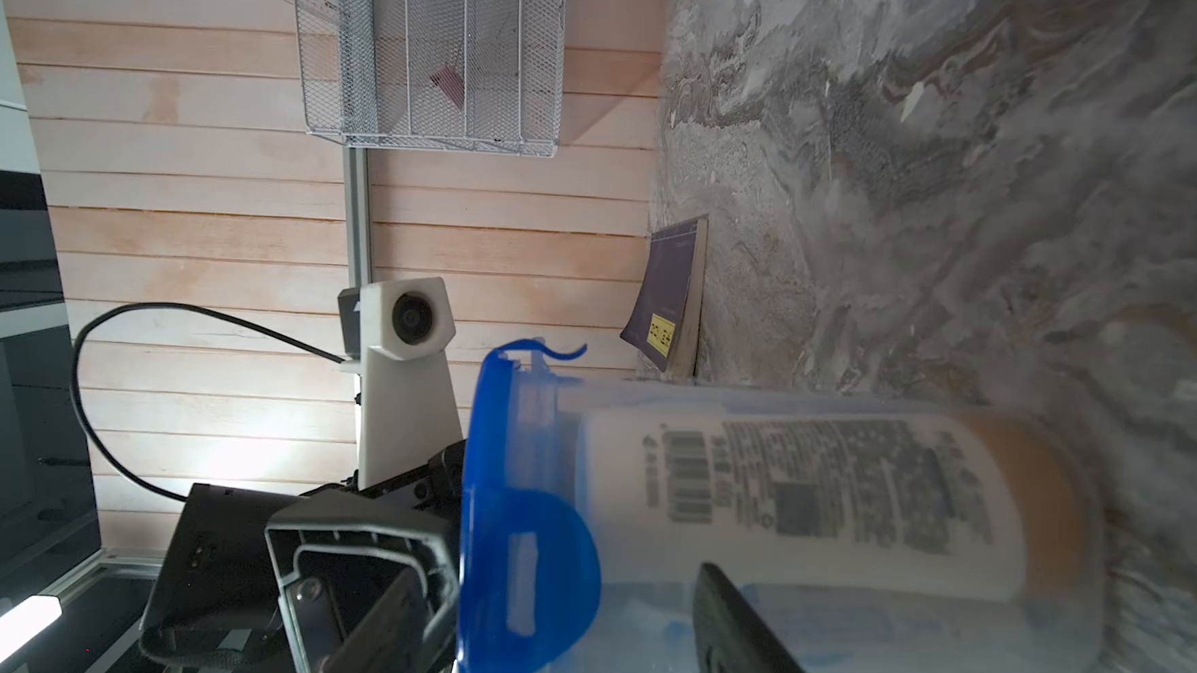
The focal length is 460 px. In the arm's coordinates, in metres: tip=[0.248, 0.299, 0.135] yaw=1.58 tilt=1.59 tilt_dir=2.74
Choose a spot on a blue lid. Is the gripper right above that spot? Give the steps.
Blue lid: at (482, 441)
Going straight down, the gripper lands at: (771, 605)
Offset right in the picture: about 0.027 m (as if seen from straight overhead; perspective puts the point's pixel left of the landing spot)
Offset up in the picture: about 0.008 m
Picture right, in the arm's axes = (cos(yaw), sin(yaw)) = (cos(1.58), sin(1.58)) = (-0.009, 1.000)
Picture up, in the arm's axes = (-sin(yaw), cos(yaw)) = (-1.000, -0.009)
Move = offset right * picture right + offset up * picture up = 0.027 * (-0.009, 1.000) + 0.008 * (-1.000, -0.009) = (-0.008, 0.027) m
Goal = tip + move = (0.248, 0.299) + (-0.008, 0.027) = (0.240, 0.326) m
Length of the move = sqrt((-0.008)^2 + 0.027^2) = 0.028 m
Lined up (within 0.02 m)? 0.028 >= 0.02, so no
